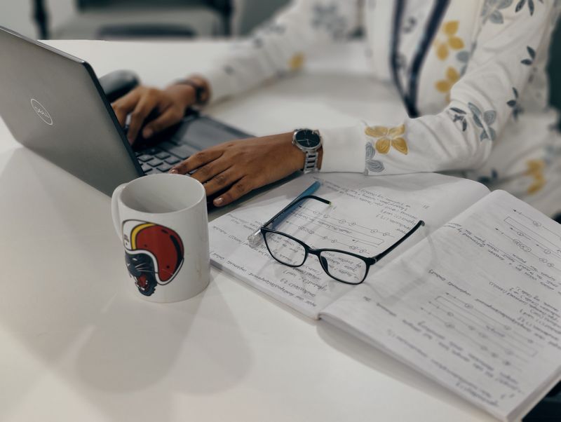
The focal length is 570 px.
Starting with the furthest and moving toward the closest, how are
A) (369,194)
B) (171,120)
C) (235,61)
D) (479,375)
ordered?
(235,61), (171,120), (369,194), (479,375)

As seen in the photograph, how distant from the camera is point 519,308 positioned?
593 mm

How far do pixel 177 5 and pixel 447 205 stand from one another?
1825mm

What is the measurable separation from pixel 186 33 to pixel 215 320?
5.68 feet

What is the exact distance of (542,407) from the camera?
2.21ft

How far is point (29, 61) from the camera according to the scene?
0.70m

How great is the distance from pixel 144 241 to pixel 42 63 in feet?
0.89

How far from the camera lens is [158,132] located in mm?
945

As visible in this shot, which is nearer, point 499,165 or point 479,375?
point 479,375

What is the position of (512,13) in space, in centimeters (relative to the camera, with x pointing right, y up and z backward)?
(36, 31, -88)

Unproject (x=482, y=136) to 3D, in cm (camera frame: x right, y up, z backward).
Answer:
(32, 12, -89)

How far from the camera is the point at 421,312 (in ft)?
1.91

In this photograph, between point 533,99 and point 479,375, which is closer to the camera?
point 479,375

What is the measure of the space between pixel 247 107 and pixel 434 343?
0.71m

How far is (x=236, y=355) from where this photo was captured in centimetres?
55

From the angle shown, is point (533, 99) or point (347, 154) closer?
point (347, 154)

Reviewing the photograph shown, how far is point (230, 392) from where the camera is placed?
1.69 feet

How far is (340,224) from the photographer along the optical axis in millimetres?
723

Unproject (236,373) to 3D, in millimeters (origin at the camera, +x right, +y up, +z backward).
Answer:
(-41, -153, -534)

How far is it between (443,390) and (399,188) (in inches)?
13.8

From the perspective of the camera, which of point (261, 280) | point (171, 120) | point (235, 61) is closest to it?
point (261, 280)

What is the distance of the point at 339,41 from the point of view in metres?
1.46

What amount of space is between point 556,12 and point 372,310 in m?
0.68
